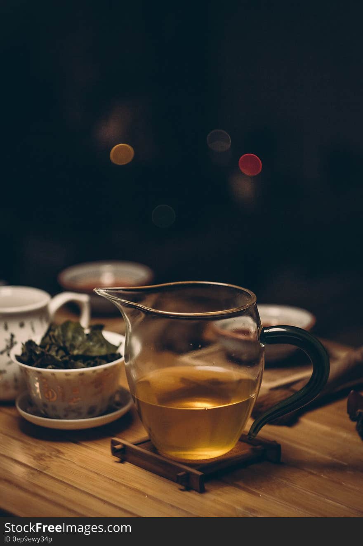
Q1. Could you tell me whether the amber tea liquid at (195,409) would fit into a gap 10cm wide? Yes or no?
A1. Yes.

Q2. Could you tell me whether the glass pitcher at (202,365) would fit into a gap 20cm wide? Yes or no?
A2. Yes.

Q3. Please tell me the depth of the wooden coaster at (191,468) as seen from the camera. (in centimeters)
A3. 54.9

